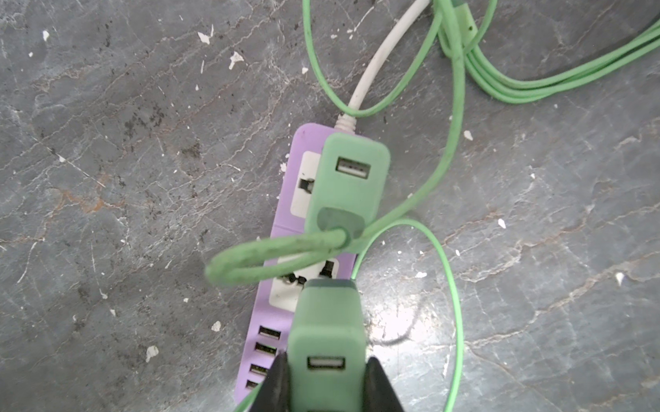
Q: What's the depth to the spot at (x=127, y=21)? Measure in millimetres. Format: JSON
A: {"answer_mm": 181}
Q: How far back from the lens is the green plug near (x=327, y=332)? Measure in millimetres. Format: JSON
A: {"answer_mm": 84}
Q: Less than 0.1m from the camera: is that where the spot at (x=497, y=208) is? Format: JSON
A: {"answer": false}
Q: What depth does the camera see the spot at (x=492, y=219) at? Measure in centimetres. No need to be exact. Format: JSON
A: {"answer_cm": 17}
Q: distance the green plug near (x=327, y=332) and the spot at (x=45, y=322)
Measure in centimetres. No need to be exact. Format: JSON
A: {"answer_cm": 24}
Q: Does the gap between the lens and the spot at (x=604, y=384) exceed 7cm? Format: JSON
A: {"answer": true}
